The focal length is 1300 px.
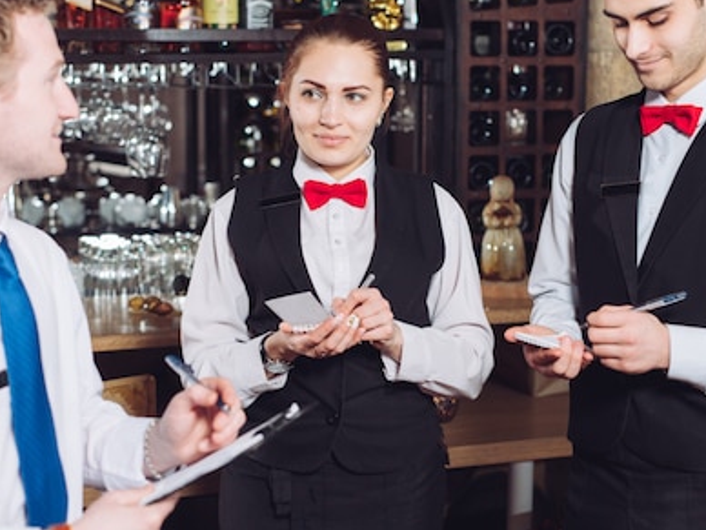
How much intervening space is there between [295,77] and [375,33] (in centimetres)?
18

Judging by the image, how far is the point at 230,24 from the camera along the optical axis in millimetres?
3692

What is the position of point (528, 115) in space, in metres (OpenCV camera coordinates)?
(0.55, -0.47, 4.09)

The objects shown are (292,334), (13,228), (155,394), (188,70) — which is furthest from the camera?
(188,70)

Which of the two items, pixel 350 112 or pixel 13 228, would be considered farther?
pixel 350 112

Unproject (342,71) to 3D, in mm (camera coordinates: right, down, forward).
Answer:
(-18, -342, 2315)

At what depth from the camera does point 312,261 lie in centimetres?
242

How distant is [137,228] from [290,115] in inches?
90.0

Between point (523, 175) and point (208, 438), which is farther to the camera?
point (523, 175)

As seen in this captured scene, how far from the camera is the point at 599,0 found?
4.05 m

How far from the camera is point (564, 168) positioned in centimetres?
235

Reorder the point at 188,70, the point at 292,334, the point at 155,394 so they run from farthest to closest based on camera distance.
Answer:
the point at 188,70 → the point at 155,394 → the point at 292,334

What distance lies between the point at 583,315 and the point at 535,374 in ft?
4.08

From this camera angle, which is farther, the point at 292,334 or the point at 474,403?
the point at 474,403

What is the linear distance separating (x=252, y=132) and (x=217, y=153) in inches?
17.8

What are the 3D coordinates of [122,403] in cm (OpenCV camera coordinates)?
(-53, 32, 301)

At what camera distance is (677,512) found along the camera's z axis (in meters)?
2.15

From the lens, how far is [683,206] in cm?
212

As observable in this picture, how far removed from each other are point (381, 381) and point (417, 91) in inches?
77.1

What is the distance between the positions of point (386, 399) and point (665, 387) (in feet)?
1.64

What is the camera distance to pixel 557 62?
4.02 meters

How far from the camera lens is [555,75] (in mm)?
4068

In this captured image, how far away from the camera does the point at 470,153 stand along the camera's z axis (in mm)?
4035
